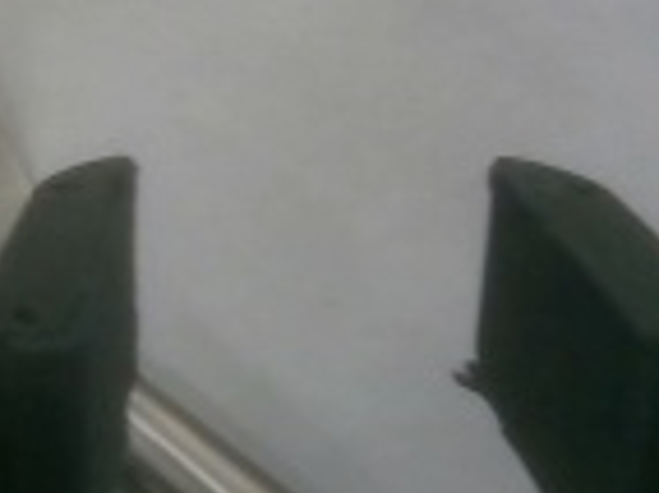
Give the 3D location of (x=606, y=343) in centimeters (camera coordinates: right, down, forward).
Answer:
(2.1, 0.7, 8.0)

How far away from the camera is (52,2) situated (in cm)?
18.1

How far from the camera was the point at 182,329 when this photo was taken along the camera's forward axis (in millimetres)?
160

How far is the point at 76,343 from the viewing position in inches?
2.85

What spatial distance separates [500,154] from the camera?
0.17 meters

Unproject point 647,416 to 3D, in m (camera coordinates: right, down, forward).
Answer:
(0.022, 0.012, 0.076)

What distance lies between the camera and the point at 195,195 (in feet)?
0.55

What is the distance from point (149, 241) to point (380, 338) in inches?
1.60

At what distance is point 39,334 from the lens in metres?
0.07

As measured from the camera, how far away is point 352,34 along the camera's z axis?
18.2 cm

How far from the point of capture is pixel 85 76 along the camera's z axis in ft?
0.58

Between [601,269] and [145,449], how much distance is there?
8.7cm

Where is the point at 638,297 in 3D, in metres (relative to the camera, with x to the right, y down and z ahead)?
(0.023, 0.004, 0.079)

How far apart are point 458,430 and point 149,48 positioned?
8.5 centimetres

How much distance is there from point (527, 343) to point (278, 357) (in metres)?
0.07

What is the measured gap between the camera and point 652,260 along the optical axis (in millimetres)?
84

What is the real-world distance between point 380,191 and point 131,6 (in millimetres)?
59

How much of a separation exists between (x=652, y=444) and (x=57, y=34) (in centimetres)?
13.7
